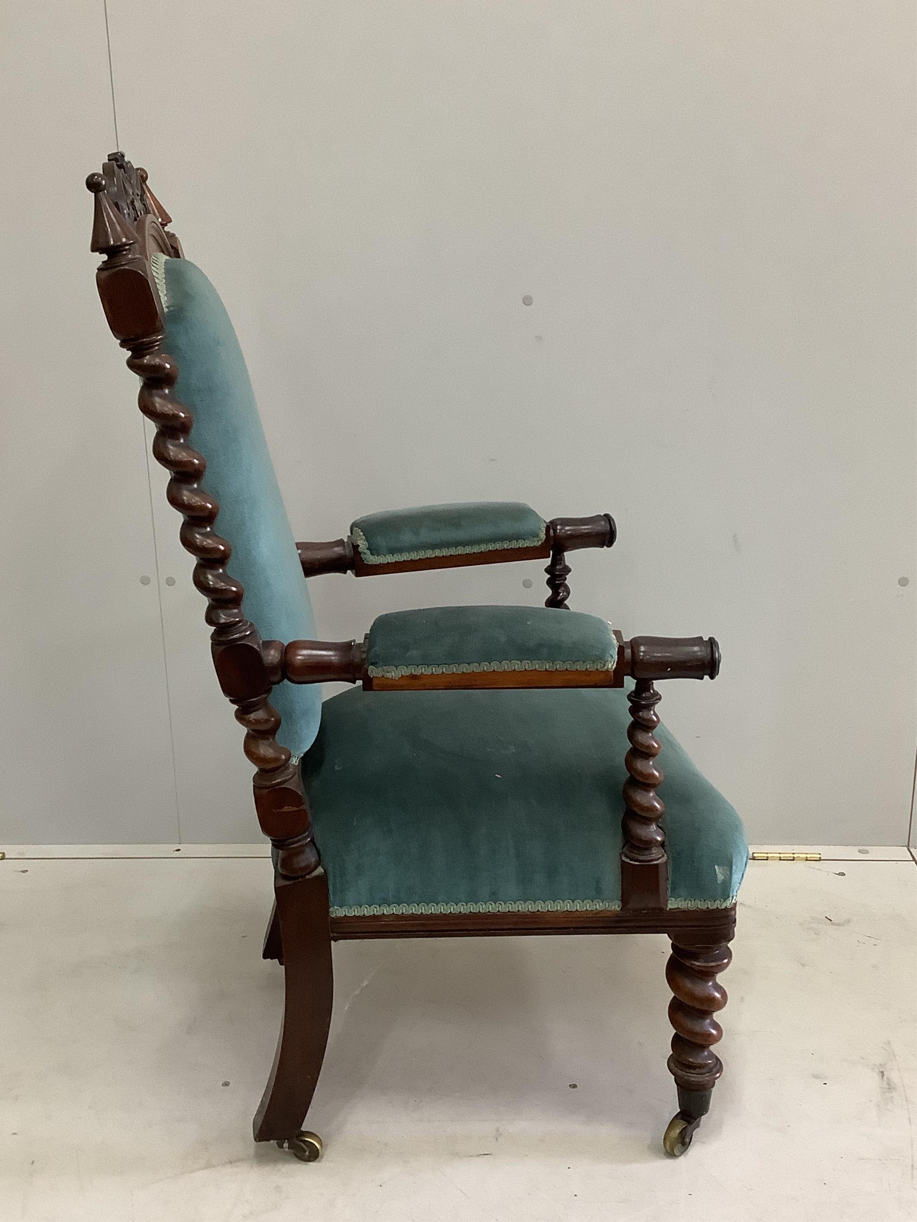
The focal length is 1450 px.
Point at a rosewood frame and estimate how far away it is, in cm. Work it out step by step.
Pixel: (342, 659)
Endpoints: (93, 175), (672, 1150)
Size in the image = sqrt((672 - 93)^2 + (1150 - 175)^2) = 1134 px
True size: about 126.1 cm
Distance = focal length * true size / size in the image = 1450 * 126.1 / 1134 = 161.2 cm
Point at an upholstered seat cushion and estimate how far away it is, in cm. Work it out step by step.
Pixel: (500, 802)
Endpoints: (306, 783), (739, 828)
Size in the image = sqrt((739 - 306)^2 + (828 - 783)^2) = 435 px
True size: about 49.2 cm
Distance = focal length * true size / size in the image = 1450 * 49.2 / 435 = 164.0 cm
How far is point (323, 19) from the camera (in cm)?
211.0
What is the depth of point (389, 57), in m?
2.124
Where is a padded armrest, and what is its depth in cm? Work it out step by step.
Pixel: (489, 654)
Endpoints: (262, 654), (717, 650)
Size in the image = sqrt((717 - 262)^2 + (654 - 650)^2) = 455 px
True size: about 48.2 cm
Distance = focal length * true size / size in the image = 1450 * 48.2 / 455 = 153.6 cm
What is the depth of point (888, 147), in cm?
214.1
